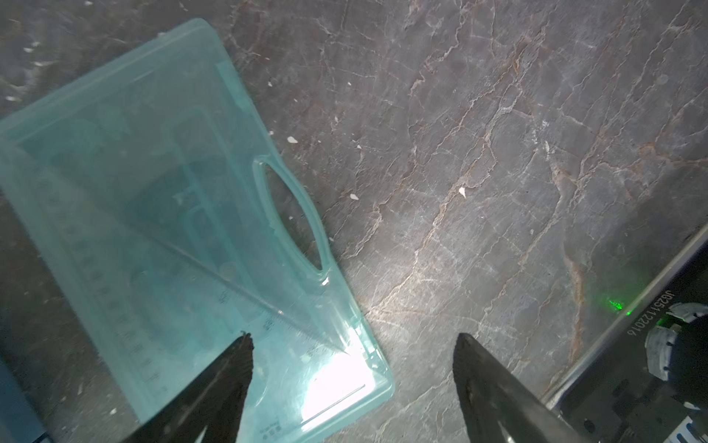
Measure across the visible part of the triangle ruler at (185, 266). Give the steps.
True span ≈ 17.1 cm
Edge pixels: (83, 325), (308, 195)
Span in pixels = √((308 - 83)² + (325 - 195)²) = 260 px
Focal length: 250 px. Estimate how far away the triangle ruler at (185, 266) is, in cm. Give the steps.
Depth = focal length · true span / span in pixels = 250 · 17.1 / 260 = 16.4 cm
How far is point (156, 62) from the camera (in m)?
0.16
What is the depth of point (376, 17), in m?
0.17
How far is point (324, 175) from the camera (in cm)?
17.1
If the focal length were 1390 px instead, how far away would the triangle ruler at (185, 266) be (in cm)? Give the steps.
Depth = focal length · true span / span in pixels = 1390 · 17.1 / 260 = 91.4 cm
